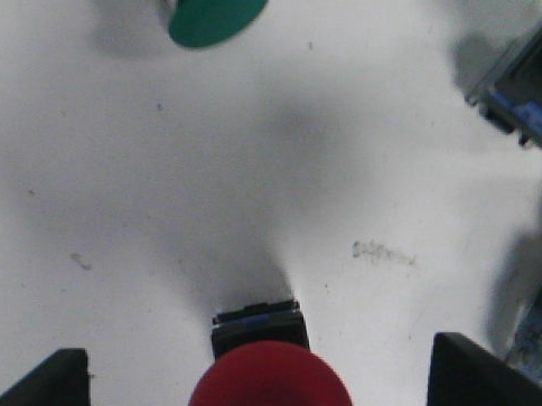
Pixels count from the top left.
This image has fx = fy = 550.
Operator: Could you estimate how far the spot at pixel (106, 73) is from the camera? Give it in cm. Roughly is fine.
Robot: 21
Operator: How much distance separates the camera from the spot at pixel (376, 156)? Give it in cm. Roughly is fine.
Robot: 21
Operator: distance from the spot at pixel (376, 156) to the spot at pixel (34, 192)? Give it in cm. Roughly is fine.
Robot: 13
